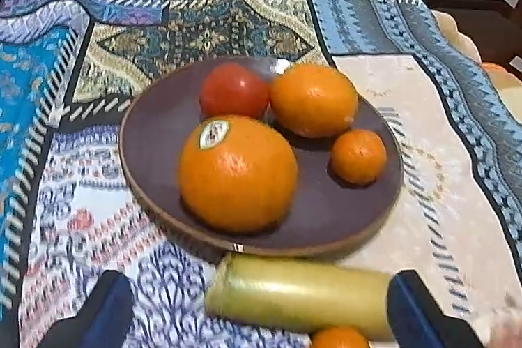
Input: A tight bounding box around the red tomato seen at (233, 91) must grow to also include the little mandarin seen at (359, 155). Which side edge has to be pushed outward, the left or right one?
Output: right
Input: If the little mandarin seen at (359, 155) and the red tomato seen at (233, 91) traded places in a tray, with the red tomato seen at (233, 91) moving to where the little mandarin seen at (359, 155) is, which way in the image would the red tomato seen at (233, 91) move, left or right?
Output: right
